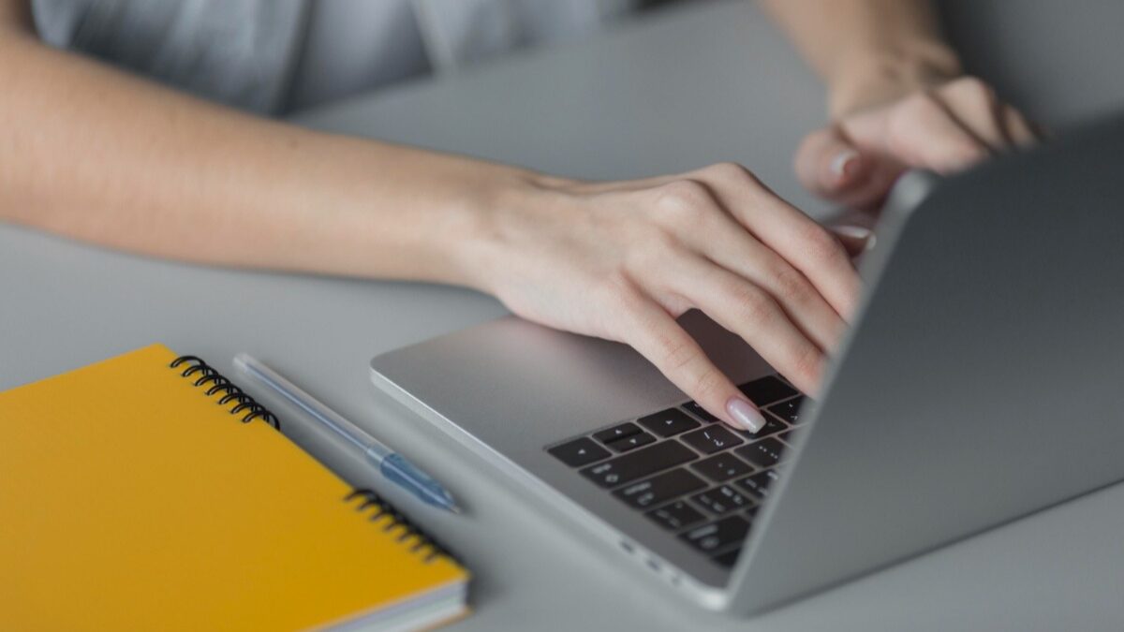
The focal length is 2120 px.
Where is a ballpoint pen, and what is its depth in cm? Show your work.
Location: (350, 434)
Opposite edges: (236, 356), (459, 510)
Size in the image = sqrt((459 - 236)**2 + (510 - 356)**2) = 271 px
Physical size ~ 11.0 cm
Depth = focal length * physical size / size in the image = 2120 * 11.0 / 271 = 86.1 cm
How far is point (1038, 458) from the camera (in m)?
0.790
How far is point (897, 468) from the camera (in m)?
0.740
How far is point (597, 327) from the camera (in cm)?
92.6
